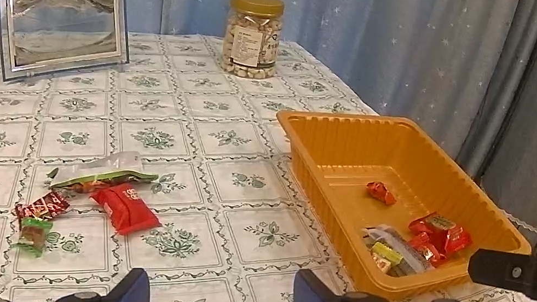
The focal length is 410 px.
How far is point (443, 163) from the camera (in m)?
0.465
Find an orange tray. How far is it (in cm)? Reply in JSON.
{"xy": [338, 154], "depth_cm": 52.2}
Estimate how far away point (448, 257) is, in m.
0.395
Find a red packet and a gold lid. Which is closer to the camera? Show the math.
Red packet: at (128, 213), depth ≈ 37.4 cm
Gold lid: at (250, 3), depth ≈ 66.0 cm
Comparison: 37.4 < 66.0
Answer: red packet
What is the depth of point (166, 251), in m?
0.368
